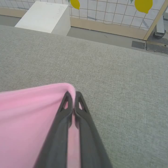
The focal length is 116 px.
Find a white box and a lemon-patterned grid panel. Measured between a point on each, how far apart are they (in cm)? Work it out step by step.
White box: pixel (45, 17), depth ≈ 61.5 cm
Lemon-patterned grid panel: pixel (118, 10), depth ≈ 56.2 cm
Difference in the image plane ≈ 37.1 cm
Depth difference = 61.5 - 56.2 = 5.3 cm
Total distance = √(difference in the image plane² + depth difference²) = √(37.1² + 5.3²) = 37.5 cm
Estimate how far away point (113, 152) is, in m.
0.13
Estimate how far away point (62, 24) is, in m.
0.64
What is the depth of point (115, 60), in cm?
18.9
